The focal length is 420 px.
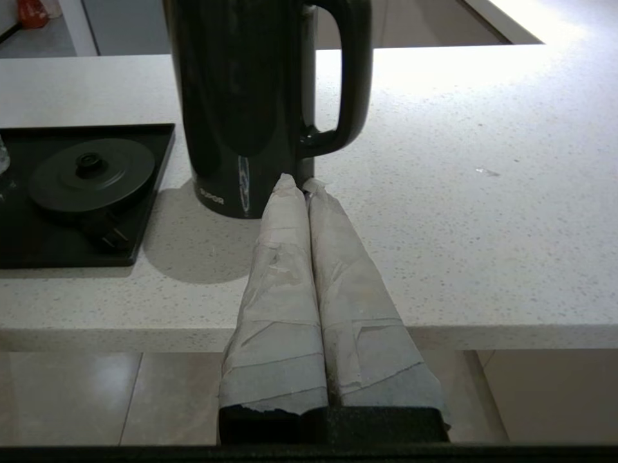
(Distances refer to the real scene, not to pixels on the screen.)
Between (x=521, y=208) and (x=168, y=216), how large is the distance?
0.37 metres

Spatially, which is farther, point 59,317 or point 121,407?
point 121,407

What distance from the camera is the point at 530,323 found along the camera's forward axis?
35.4 centimetres

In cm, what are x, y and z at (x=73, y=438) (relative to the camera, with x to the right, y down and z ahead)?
(-64.7, 57.1, 107.3)

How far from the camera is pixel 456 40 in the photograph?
1211mm

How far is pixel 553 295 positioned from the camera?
0.38m

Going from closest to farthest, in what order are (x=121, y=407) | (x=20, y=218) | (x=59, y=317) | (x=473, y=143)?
(x=59, y=317)
(x=20, y=218)
(x=473, y=143)
(x=121, y=407)

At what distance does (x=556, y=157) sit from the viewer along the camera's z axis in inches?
20.34

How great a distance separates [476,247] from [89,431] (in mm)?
1161

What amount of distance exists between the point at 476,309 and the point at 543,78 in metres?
0.48

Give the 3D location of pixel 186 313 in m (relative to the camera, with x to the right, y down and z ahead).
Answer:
(-0.106, 0.071, 0.347)

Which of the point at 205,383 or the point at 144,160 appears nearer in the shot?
the point at 144,160

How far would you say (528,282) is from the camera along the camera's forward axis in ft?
1.26

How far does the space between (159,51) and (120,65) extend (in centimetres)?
134.9

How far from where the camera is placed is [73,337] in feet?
1.10

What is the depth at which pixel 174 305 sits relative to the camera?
0.35 m

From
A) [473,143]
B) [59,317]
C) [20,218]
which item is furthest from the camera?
[473,143]

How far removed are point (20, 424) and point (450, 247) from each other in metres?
1.28

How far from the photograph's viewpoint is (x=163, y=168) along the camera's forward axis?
18.64 inches

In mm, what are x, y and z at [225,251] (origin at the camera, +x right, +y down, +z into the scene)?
(-82, 20, 398)

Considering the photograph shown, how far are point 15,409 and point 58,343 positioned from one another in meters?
1.08

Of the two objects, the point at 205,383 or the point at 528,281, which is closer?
the point at 528,281

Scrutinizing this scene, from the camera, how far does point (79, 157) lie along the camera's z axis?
1.486ft
